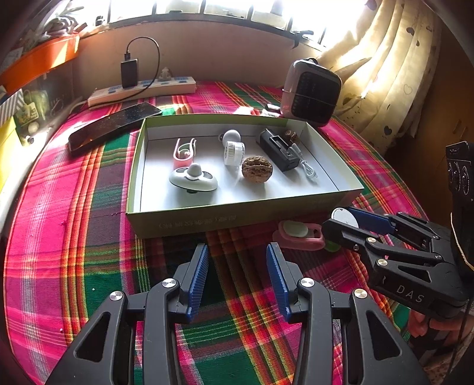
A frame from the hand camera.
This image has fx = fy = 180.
From the camera, which is not to the right of the other, the pink clip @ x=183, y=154 or the walnut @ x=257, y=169?
The pink clip
Would nudging the walnut leftward in the camera's view give it more room from the pink clip?
No
